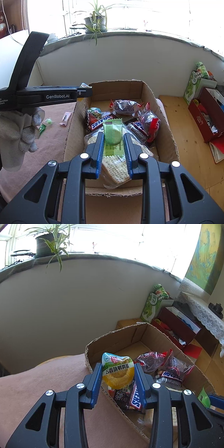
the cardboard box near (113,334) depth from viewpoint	19.8 centimeters
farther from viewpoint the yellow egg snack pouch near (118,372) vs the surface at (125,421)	the surface at (125,421)
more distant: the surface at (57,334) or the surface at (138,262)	the surface at (57,334)
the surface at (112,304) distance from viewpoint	64.0 centimeters
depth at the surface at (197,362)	59.9 centimeters
